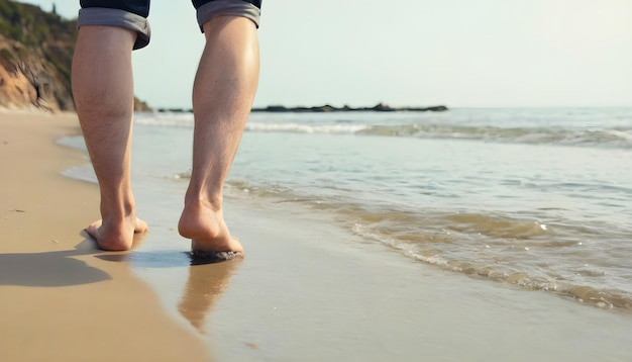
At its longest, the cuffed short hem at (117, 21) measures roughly 13 centimeters.
